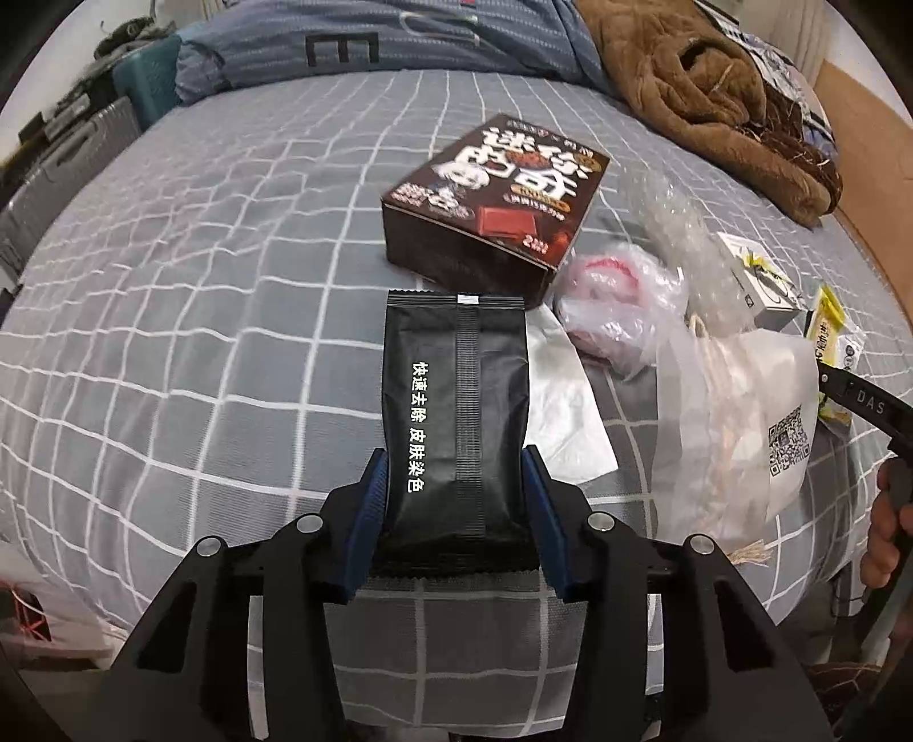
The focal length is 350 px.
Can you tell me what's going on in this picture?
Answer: A gripper is at a black packet with white Chinese writing on a grey checked bed cover, with a dark box and several plastic-wrapped items lying nearby.
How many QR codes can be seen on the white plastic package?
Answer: There is one QR code on it.
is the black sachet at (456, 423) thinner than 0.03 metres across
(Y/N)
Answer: N
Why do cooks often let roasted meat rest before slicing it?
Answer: Resting helps the meat hold on to its juices when it is cut.
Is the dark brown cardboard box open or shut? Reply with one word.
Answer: Shut
